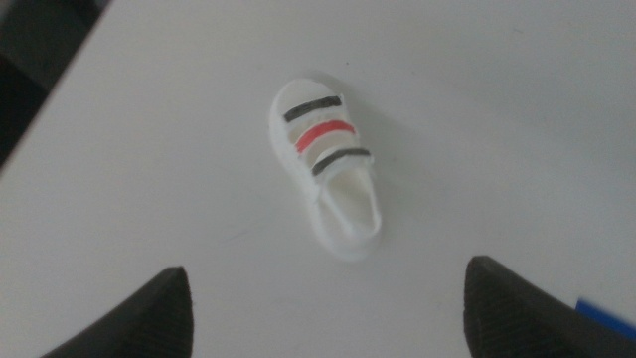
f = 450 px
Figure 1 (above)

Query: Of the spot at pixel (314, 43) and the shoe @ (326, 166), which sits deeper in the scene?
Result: spot at pixel (314, 43)
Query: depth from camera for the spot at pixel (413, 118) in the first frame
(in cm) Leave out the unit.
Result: 34.8
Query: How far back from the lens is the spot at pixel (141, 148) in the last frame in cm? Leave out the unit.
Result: 31.2
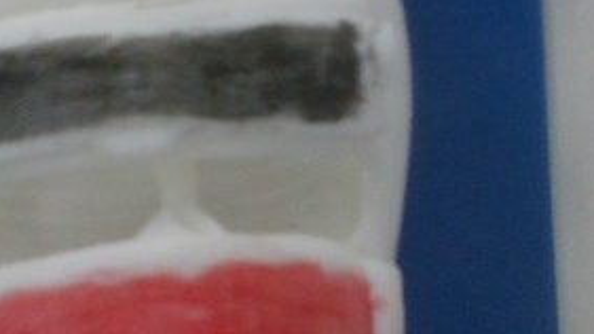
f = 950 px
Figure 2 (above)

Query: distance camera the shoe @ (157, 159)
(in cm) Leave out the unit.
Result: 8.6
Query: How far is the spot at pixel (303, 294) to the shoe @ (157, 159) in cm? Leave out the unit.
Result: 1.8
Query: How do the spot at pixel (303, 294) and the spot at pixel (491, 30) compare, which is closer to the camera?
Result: spot at pixel (303, 294)
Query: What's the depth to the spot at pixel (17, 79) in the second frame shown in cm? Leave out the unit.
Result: 8.5
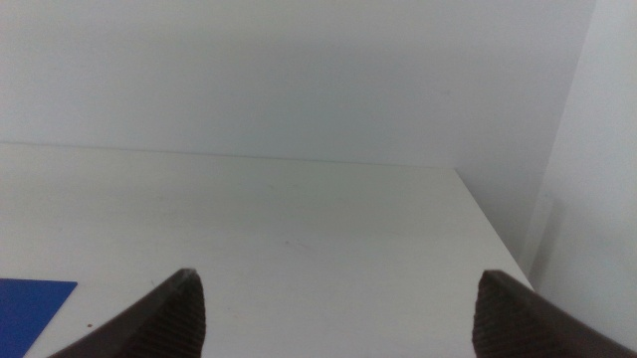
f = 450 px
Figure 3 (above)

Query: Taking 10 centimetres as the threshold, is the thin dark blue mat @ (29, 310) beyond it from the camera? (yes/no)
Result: yes
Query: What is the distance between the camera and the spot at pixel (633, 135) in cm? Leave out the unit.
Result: 49.9
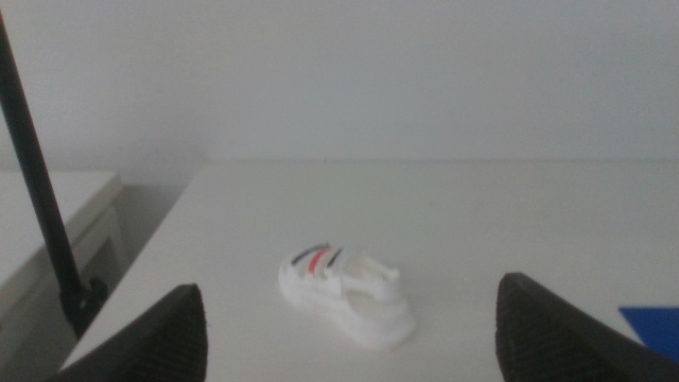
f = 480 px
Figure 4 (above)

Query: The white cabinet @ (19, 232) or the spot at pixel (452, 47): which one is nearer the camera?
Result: white cabinet @ (19, 232)
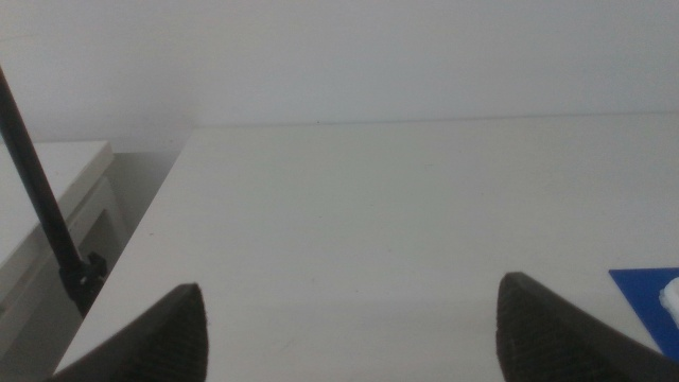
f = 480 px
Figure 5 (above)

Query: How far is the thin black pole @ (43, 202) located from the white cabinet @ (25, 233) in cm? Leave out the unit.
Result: 4.7
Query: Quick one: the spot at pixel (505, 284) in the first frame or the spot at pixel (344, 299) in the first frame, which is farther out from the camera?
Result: spot at pixel (344, 299) in the first frame
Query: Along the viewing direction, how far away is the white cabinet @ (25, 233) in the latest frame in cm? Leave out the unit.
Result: 46.4
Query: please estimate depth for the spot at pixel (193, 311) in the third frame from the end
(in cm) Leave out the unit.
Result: 11.0
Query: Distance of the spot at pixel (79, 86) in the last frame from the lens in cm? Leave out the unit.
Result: 61.9
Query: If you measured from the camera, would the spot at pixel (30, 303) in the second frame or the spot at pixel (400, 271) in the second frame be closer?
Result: spot at pixel (30, 303) in the second frame
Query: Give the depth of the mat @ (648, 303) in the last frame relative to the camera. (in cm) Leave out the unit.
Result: 34.5
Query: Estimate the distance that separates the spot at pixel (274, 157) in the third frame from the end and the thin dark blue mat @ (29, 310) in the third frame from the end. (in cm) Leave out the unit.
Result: 38.0
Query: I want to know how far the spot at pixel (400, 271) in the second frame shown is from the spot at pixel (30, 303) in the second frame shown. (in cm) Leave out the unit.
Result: 7.3
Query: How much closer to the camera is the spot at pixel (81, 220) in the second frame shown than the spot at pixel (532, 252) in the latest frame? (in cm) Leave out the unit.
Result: 31.3
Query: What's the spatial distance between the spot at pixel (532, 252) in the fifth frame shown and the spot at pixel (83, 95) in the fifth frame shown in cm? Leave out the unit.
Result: 57.0
